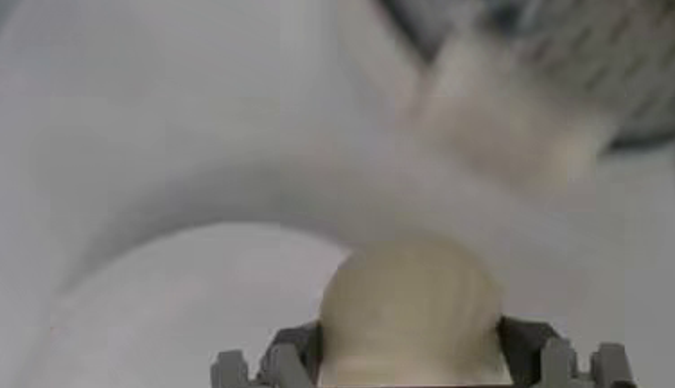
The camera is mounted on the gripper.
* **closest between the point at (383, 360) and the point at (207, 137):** The point at (383, 360)
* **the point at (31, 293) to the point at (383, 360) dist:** 30cm
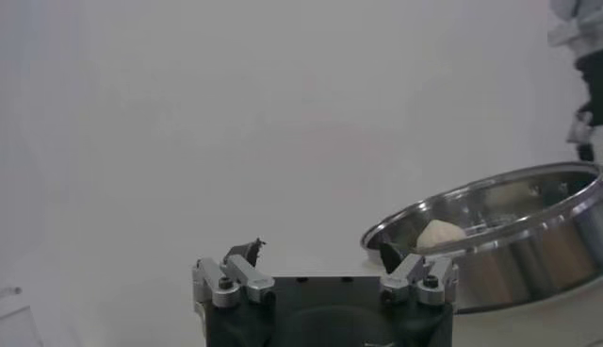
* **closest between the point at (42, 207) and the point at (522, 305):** The point at (522, 305)
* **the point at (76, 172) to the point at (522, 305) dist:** 75cm
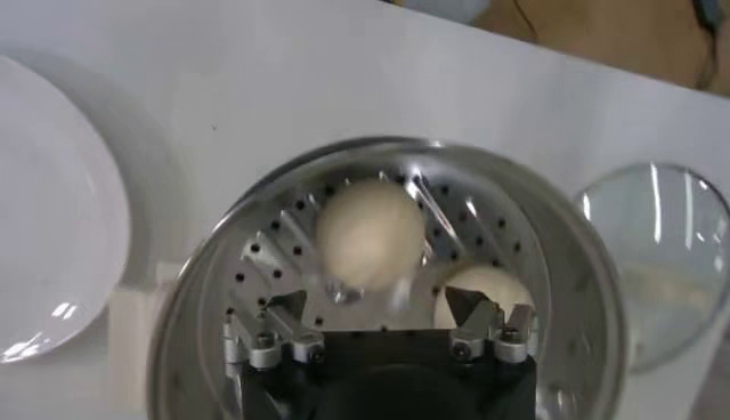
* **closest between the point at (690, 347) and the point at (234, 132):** The point at (234, 132)
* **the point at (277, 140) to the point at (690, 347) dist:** 62cm
